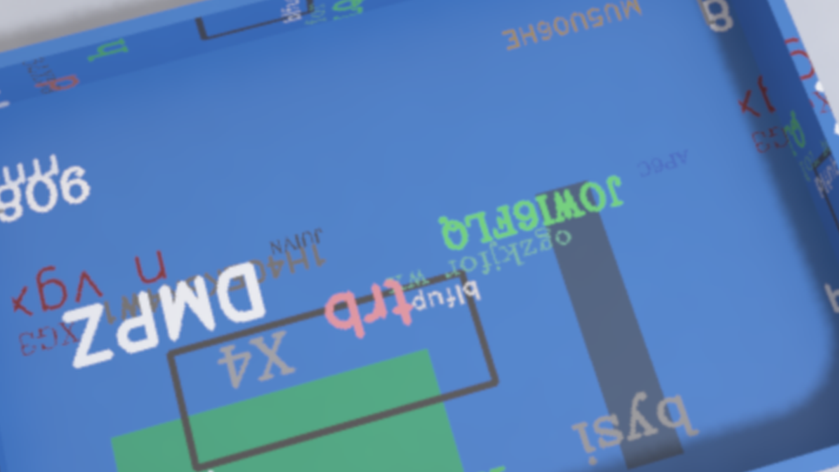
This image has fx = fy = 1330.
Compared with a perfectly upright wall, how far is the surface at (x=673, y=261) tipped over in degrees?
90°
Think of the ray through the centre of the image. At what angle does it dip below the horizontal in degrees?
74°
